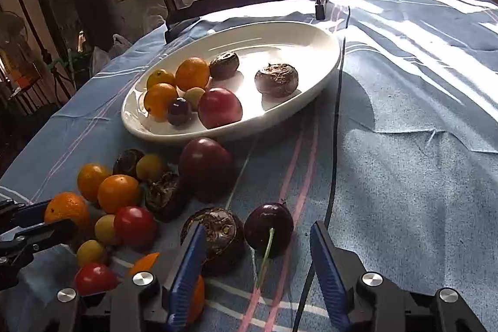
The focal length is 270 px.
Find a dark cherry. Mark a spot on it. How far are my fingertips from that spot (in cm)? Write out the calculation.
Where the fingertips would meet: at (261, 234), depth ≈ 12.9 cm
Dark cherry: at (265, 226), depth ≈ 14.4 cm
Forward = object depth − fingertip depth = 14.4 − 12.9 = 1.5 cm
Right of the fingertips ≈ 0.2 cm
Down from the fingertips ≈ 0.0 cm
Total distance = √(forward² + right² + down²) = √(1.5² + 0.2² + 0.0²) = 1.5 cm
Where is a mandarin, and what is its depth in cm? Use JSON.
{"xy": [66, 209], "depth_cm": 17.2}
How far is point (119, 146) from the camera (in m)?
0.273
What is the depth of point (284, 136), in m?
0.228
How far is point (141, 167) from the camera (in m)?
0.214
